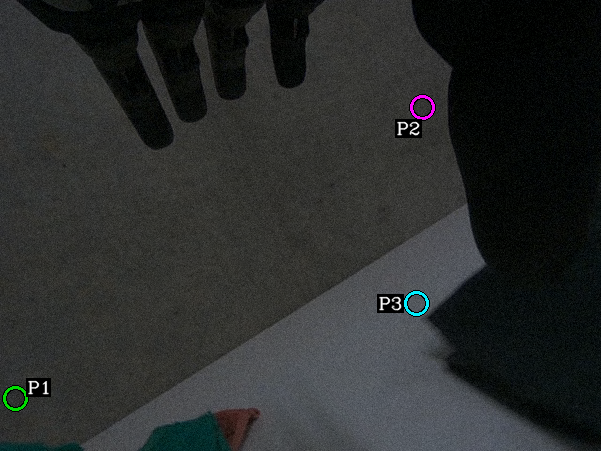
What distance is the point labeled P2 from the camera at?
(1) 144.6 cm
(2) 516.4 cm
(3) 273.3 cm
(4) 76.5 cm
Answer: 4
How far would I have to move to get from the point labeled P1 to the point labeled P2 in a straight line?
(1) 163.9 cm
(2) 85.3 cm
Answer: 2
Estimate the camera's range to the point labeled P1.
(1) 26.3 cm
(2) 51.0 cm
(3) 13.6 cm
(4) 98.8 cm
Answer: 2
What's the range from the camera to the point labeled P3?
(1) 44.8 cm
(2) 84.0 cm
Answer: 1
